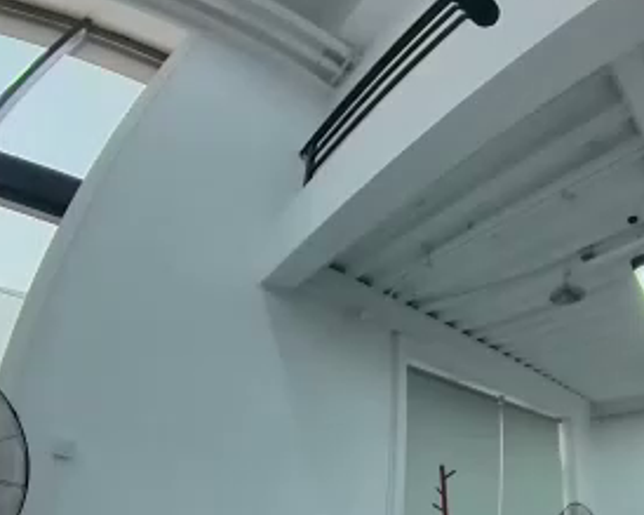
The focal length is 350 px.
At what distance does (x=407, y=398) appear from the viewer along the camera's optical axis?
7.996ft

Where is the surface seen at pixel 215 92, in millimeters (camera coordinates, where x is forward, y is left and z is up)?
(2696, 814, 1299)

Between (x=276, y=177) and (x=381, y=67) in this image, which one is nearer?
(x=381, y=67)

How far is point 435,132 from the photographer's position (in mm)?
1218

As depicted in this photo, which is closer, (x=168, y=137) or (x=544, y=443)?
(x=168, y=137)

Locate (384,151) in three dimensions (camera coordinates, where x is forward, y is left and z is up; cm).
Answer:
(141.7, -24.3, 42.4)

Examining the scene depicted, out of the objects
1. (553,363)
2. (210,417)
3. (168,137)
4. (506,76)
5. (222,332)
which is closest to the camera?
(506,76)

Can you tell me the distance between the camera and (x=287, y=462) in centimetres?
166.3

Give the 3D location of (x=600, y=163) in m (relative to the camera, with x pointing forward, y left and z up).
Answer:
(1.402, -1.250, 0.487)

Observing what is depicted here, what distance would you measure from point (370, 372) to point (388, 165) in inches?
55.58

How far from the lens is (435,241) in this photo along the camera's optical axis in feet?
6.64

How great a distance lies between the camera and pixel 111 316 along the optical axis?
1.57 metres

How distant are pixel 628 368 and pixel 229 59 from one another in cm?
498.4

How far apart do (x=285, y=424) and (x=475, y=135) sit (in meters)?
1.62

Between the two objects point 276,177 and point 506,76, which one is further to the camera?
point 276,177

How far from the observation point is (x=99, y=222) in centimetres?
176.2

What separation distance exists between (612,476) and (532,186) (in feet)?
14.82

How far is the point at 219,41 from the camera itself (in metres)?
3.06

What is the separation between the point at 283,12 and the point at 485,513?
4804 millimetres

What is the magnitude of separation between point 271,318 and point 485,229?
1300mm

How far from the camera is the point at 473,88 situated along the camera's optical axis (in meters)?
1.09

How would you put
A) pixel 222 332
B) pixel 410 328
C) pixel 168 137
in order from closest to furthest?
pixel 222 332 → pixel 168 137 → pixel 410 328

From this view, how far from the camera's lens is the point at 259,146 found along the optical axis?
2.66m
